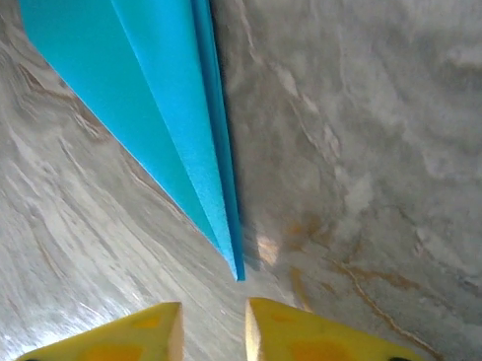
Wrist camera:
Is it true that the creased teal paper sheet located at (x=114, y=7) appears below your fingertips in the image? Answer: No.
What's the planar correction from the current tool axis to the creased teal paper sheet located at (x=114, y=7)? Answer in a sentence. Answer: The gripper is lined up with the creased teal paper sheet once it moves 3.2 cm to the left and 6.8 cm up.
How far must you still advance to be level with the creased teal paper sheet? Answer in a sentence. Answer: The axial distance from the jaws to the creased teal paper sheet is 6.4 cm.
